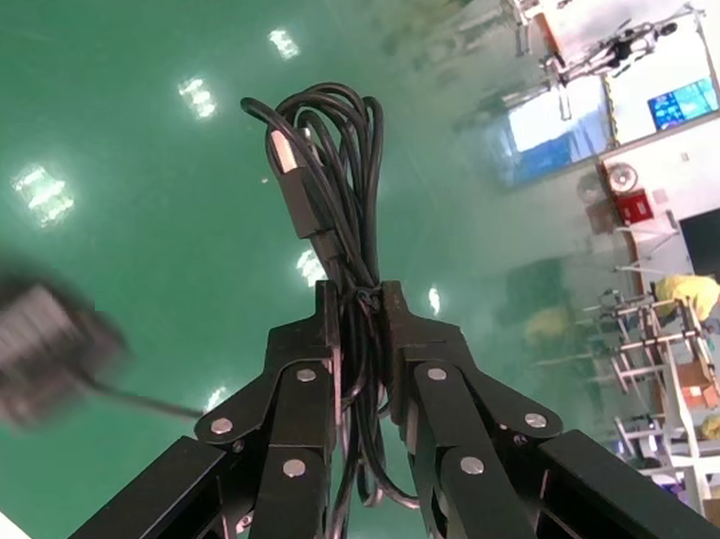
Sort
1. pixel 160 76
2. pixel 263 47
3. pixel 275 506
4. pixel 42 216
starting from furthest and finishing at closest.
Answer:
pixel 263 47 > pixel 160 76 > pixel 42 216 > pixel 275 506

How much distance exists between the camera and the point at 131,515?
0.078 meters

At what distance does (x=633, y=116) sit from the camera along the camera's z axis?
4473 mm

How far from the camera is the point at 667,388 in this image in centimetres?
369.0

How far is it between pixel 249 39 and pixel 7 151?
528mm

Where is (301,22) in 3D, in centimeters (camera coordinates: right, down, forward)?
(-11.7, -48.2, 115.1)

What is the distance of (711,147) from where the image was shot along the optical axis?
15.336 ft

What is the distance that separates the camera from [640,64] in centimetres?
429.1

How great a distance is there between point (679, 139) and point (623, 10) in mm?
1143

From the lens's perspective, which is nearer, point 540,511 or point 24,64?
point 540,511

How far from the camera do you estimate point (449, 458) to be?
0.294 feet

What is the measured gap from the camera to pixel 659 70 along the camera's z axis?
14.112ft

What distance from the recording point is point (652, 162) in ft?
15.695

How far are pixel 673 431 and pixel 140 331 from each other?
147.08 inches

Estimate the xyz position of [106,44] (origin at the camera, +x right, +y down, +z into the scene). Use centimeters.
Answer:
(-29.8, -26.4, 67.4)

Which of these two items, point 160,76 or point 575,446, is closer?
point 575,446

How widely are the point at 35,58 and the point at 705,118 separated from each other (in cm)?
486.5

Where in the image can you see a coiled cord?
[341, 142]
